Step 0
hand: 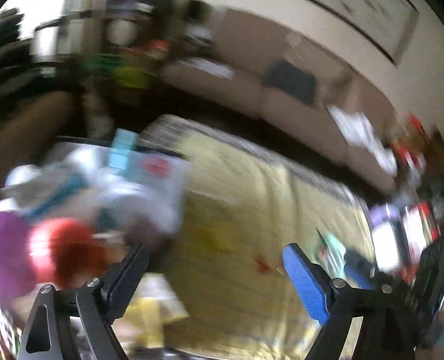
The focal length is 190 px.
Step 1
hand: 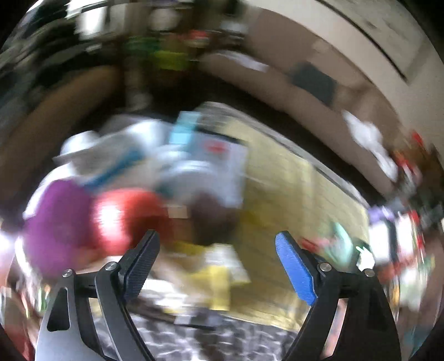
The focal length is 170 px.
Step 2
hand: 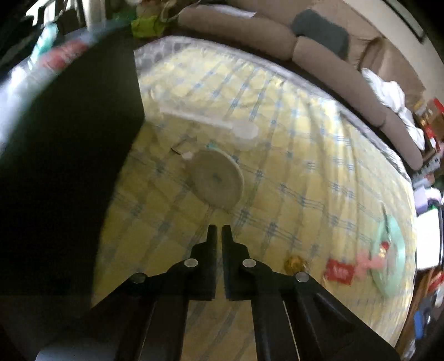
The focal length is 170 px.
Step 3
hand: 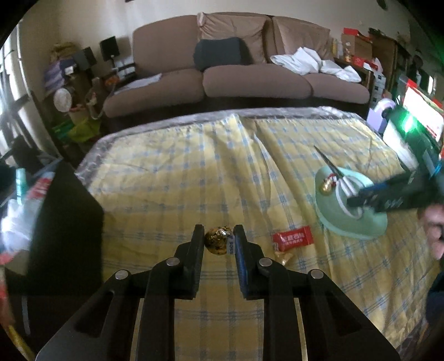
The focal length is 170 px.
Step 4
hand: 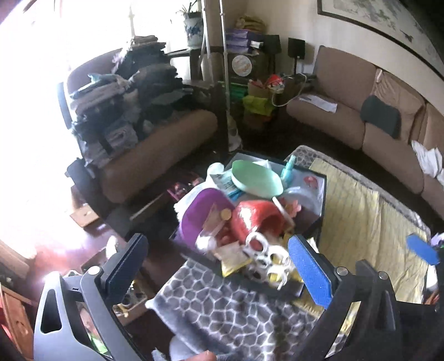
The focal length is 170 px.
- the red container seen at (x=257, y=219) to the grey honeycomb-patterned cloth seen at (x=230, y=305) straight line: 0.22 m
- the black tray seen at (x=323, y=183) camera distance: 0.40 m
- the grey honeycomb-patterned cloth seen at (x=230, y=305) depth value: 0.32 m
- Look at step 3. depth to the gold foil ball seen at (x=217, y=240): 0.12 m
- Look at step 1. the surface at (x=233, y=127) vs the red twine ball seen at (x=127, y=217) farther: the surface at (x=233, y=127)
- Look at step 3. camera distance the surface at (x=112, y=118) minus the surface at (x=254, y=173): 0.59 m
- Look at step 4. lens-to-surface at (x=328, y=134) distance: 0.98 m
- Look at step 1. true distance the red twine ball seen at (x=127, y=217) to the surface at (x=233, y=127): 0.46 m
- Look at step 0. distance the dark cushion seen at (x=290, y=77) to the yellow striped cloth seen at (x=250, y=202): 1.14 m
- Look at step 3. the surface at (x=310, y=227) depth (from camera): 0.19 m
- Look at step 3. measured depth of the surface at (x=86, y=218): 0.18 m
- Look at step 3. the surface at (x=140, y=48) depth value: 0.99 m
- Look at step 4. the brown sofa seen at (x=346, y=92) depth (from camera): 1.04 m
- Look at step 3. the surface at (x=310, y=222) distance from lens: 0.20 m
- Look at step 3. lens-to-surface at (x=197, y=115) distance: 0.43 m
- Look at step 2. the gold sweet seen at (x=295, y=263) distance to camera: 0.14 m
